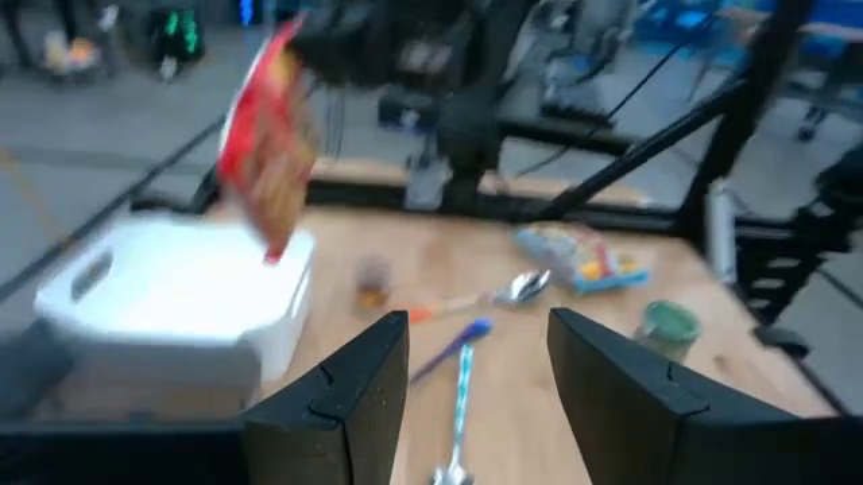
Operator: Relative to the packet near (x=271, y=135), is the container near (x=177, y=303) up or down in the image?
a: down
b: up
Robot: a
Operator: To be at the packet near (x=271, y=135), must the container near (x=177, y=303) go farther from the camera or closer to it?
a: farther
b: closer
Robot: b
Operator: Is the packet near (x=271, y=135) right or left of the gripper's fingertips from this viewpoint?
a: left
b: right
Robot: a
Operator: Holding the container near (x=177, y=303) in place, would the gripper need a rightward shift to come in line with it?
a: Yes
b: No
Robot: b
